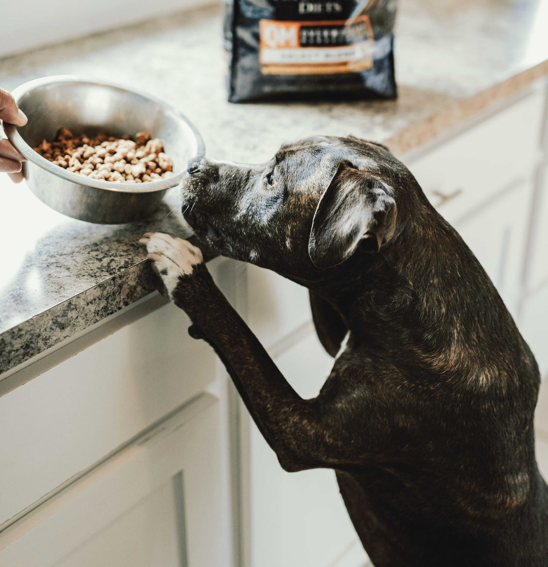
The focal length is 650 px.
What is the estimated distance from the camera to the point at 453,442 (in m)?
1.01

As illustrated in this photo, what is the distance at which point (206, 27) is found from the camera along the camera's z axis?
6.05 feet

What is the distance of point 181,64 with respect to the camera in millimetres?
1595

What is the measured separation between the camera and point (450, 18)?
2021 mm

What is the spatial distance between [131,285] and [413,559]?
0.73m

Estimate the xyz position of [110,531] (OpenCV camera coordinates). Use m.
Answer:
(-0.26, 0.39, 1.03)

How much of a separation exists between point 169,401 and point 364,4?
914mm

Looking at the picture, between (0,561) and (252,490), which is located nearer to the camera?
(0,561)

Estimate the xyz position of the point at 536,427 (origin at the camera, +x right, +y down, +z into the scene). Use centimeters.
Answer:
(95, 52, 235)

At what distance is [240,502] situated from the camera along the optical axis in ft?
4.36

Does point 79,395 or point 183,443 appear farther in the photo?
point 183,443

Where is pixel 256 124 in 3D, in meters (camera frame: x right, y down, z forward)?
(-0.04, -0.33, 1.34)

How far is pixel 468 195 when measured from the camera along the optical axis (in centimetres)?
160

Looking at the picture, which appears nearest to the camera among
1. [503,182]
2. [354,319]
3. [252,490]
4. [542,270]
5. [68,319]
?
[68,319]

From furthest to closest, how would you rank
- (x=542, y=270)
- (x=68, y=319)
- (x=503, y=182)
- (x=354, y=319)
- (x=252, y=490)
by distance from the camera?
(x=542, y=270) > (x=503, y=182) > (x=252, y=490) > (x=354, y=319) > (x=68, y=319)

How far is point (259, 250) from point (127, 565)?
0.58 metres

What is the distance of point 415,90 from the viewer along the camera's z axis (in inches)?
60.7

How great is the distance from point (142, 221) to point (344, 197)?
0.34m

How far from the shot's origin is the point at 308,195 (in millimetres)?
966

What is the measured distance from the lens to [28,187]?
0.99 meters

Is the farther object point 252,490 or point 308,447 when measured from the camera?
point 252,490

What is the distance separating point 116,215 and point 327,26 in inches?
27.8

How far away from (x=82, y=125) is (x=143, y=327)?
1.30 ft
